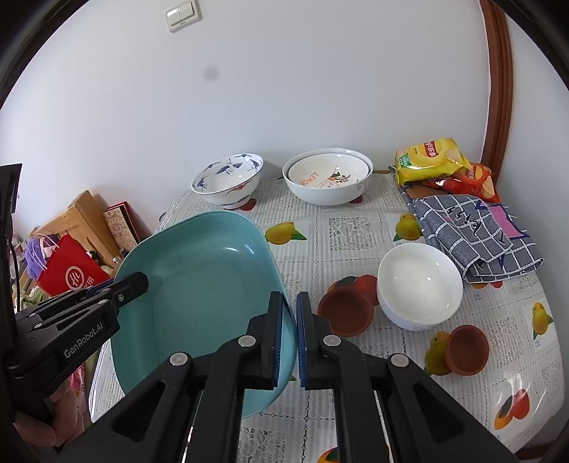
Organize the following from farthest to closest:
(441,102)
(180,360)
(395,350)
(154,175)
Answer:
(154,175)
(441,102)
(395,350)
(180,360)

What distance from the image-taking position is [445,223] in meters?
0.296

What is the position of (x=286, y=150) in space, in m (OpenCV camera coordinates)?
(-0.007, -0.244, 0.542)

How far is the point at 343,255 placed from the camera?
36.1cm

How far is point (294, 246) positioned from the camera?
392mm

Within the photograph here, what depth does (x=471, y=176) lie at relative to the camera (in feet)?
1.182

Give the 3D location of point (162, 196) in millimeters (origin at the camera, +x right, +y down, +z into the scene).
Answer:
(-440, -162, 662)

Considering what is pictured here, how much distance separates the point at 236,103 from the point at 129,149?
1.342ft

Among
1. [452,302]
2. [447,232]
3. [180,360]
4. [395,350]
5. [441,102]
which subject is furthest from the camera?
[441,102]

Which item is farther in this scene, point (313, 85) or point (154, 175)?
point (154, 175)

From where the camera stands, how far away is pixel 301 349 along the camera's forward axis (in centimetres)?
7.7

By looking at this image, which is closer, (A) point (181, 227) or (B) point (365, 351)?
(A) point (181, 227)

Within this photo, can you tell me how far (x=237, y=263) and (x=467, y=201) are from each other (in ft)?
1.448

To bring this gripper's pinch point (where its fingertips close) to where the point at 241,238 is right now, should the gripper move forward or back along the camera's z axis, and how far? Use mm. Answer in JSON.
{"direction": "forward", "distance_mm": 30}

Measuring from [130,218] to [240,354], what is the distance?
2.921 feet

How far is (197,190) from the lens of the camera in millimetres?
475

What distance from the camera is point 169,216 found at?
0.548m

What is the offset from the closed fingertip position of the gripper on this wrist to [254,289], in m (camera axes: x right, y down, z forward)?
(-0.024, -0.005, 0.015)

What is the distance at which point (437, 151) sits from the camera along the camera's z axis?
377mm

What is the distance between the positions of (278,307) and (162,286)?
118 mm

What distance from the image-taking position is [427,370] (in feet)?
0.666

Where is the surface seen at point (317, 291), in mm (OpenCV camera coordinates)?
(43, 73, 323)

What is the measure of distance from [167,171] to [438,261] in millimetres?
735

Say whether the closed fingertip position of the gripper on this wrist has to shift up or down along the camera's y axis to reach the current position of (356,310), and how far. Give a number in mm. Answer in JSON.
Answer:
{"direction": "down", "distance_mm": 52}

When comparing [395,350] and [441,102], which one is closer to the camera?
[395,350]

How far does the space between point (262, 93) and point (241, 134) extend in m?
0.125

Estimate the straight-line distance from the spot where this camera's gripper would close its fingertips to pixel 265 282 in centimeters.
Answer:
2.4
